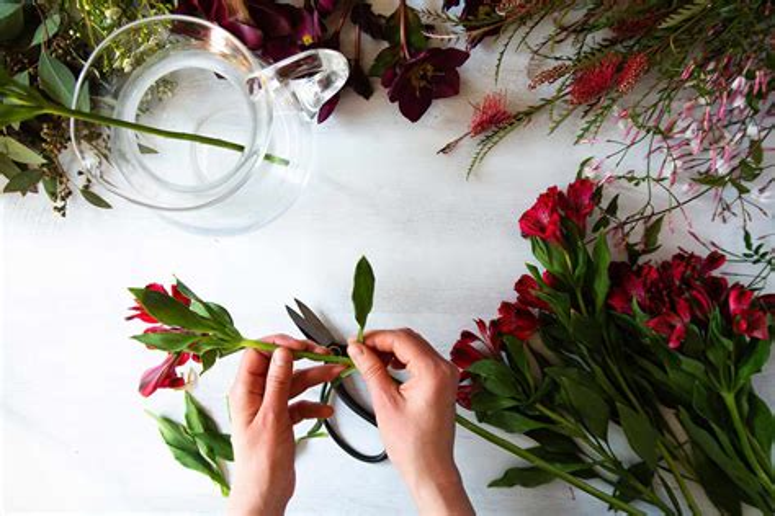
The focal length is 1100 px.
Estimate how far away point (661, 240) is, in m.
0.98
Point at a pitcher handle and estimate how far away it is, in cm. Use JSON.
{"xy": [304, 77], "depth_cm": 91.1}
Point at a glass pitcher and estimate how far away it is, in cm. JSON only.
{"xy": [205, 106], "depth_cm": 96.2}
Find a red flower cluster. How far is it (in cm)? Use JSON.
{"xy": [684, 296], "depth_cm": 90.2}
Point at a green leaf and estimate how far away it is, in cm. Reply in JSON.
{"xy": [170, 311], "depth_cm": 82.9}
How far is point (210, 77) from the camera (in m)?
0.95
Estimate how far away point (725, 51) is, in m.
0.90
